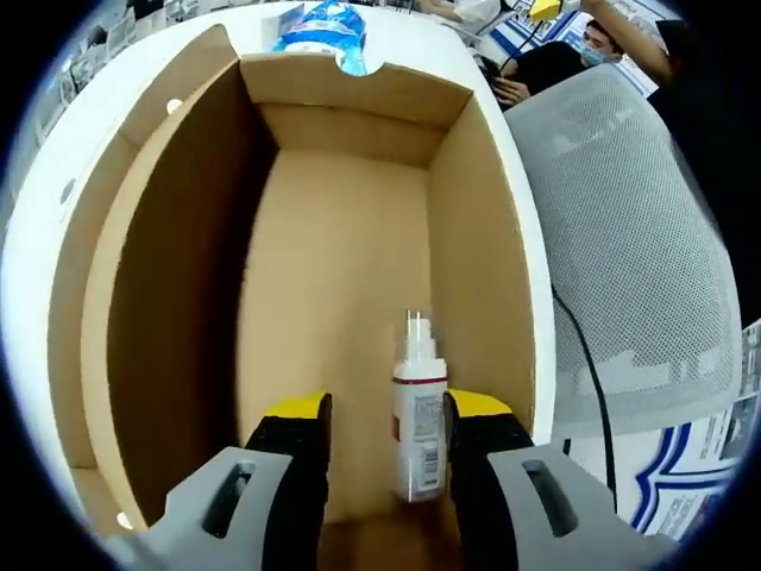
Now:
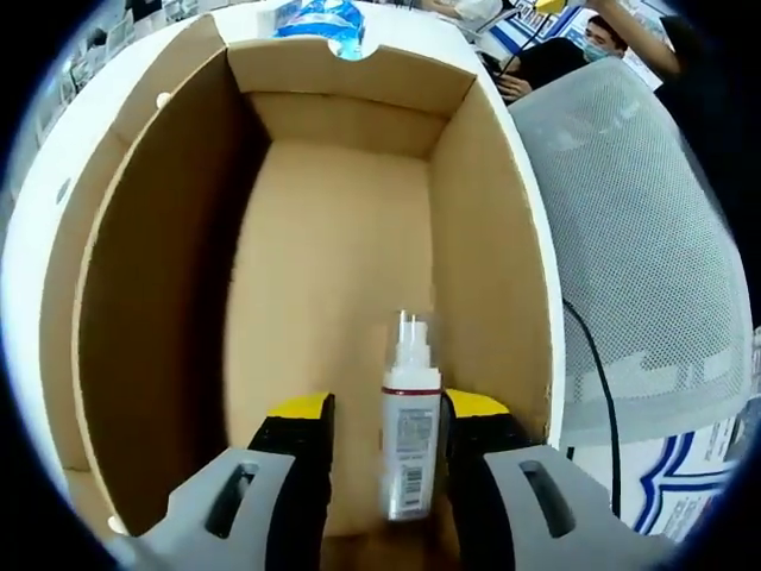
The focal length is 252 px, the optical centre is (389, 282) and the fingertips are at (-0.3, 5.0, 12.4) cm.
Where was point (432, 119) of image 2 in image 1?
[430, 131]
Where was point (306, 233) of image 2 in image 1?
[313, 237]
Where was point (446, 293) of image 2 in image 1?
[442, 293]
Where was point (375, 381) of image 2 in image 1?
[384, 374]
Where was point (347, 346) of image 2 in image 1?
[349, 344]
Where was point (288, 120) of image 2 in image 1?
[295, 130]
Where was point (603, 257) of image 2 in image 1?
[597, 258]
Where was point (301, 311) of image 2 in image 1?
[309, 310]
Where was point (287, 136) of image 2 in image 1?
[294, 144]
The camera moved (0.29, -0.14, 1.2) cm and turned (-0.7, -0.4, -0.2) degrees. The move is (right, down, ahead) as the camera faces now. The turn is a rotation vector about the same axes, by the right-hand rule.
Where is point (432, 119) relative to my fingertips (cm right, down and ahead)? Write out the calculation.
In image 1: (430, 131)
Lens distortion: too large to triangulate
Estimated depth ≈ 14.5 cm
Right of the camera ≈ 3.0 cm
Down from the camera ≈ -11.2 cm
Offset = (right, down, depth) - fingertips = (3.0, -11.2, 14.5) - (-0.3, 5.0, 12.4) = (3.3, -16.2, 2.1) cm
Between the fingers? no
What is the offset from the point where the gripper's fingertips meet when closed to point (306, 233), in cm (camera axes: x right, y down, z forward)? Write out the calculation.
In image 1: (313, 237)
Lens distortion: too large to triangulate
Estimated depth ≈ 14.6 cm
Right of the camera ≈ -5.1 cm
Down from the camera ≈ -3.0 cm
Offset = (right, down, depth) - fingertips = (-5.1, -3.0, 14.6) - (-0.3, 5.0, 12.4) = (-4.8, -8.0, 2.2) cm
Between the fingers? no
